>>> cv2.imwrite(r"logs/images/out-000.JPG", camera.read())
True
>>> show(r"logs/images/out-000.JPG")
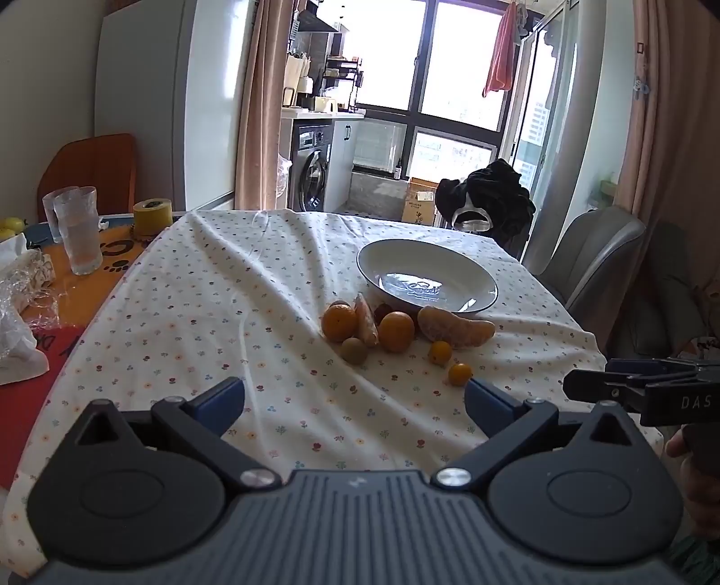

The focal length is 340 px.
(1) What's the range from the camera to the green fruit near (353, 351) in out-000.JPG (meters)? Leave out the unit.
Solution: 0.329
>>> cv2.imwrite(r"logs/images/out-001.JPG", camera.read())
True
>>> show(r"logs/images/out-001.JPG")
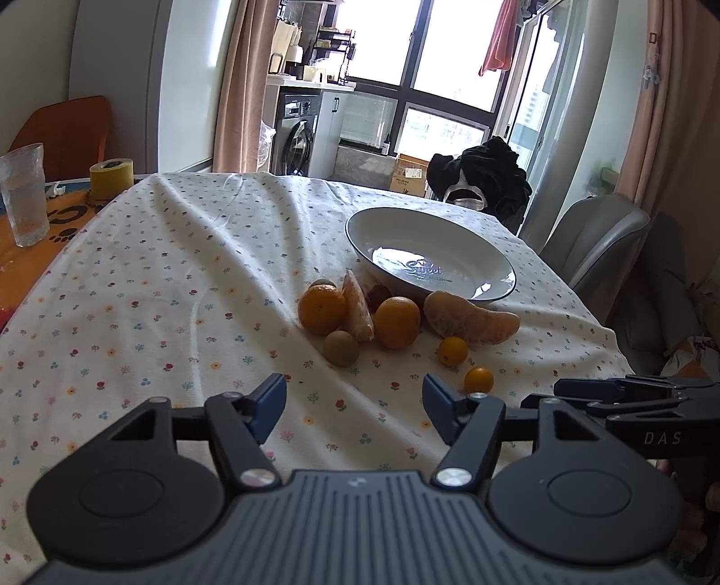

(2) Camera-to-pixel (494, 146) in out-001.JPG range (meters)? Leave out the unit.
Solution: 1.215
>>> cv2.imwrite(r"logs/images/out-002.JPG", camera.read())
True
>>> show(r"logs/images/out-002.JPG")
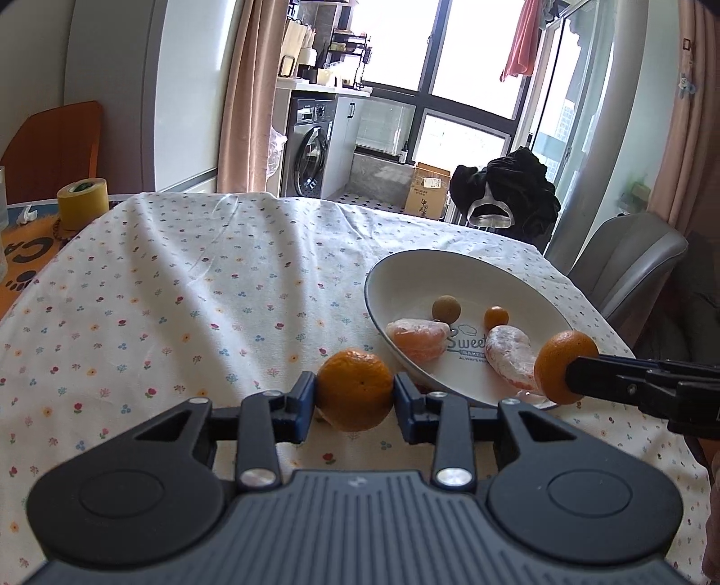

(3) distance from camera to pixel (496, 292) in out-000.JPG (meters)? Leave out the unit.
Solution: 0.433
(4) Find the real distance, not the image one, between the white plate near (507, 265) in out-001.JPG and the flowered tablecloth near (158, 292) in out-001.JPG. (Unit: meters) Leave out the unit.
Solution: 0.380
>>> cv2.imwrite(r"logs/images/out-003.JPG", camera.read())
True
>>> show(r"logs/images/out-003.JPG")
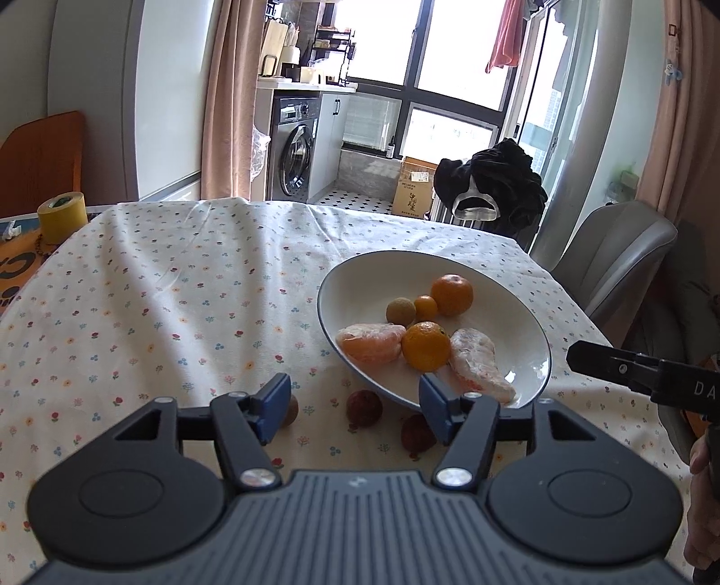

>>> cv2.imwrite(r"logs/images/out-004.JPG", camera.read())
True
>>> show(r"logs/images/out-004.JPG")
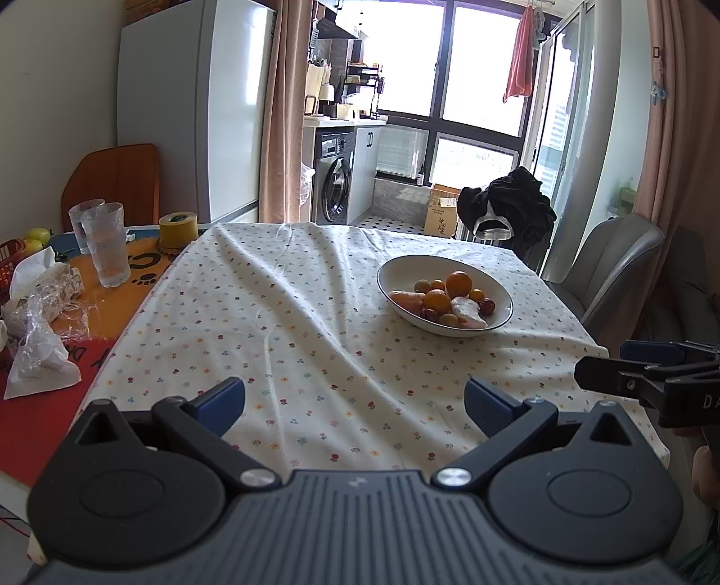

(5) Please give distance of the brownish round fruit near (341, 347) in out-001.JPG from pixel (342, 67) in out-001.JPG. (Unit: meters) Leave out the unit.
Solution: 2.816
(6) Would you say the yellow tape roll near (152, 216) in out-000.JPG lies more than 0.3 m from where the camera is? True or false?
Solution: True
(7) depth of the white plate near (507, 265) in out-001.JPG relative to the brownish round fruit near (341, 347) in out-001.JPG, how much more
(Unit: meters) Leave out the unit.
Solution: 0.135
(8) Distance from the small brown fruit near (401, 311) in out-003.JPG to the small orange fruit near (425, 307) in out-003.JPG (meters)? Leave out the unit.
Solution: 0.025
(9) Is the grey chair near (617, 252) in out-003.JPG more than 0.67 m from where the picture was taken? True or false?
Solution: True
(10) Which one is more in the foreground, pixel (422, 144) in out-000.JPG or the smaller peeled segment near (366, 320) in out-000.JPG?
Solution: smaller peeled segment near (366, 320) in out-000.JPG
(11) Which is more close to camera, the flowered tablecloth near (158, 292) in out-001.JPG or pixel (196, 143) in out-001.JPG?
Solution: flowered tablecloth near (158, 292) in out-001.JPG
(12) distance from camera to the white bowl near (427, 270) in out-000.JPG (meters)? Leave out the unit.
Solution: 0.518
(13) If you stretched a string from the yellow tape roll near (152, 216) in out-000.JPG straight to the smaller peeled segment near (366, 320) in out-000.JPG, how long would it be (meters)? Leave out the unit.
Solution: 0.449
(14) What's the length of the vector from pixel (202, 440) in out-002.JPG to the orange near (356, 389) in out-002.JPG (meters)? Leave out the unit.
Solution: 0.065
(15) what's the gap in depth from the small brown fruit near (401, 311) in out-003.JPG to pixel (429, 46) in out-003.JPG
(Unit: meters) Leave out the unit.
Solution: 1.741
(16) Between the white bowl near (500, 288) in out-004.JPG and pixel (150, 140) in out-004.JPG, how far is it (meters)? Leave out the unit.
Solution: 1.230
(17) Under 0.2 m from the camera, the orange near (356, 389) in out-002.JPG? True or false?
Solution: True
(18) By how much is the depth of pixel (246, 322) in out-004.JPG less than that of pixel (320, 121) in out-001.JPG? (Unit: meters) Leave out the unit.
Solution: 1.652
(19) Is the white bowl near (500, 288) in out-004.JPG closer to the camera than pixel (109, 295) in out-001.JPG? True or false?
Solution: False
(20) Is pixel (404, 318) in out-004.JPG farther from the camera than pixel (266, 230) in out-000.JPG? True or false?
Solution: False
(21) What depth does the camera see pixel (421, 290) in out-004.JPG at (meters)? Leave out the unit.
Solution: 0.493
